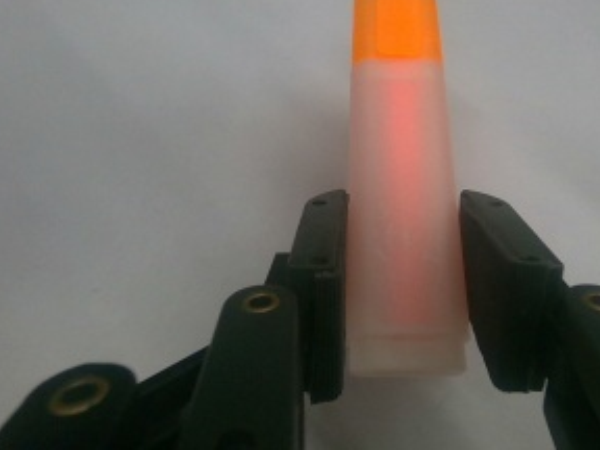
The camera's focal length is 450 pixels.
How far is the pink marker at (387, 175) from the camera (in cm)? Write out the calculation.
Real span ≈ 2.1 cm
Edges: (351, 175), (453, 175)
Span in pixels = 453 - 351 = 102 px
Distance from the camera = focal length * real span / span in pixels = 450 * 2.1 / 102 = 9.3 cm
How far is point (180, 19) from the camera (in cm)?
21.0
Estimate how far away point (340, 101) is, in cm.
18.5
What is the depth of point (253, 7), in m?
0.219
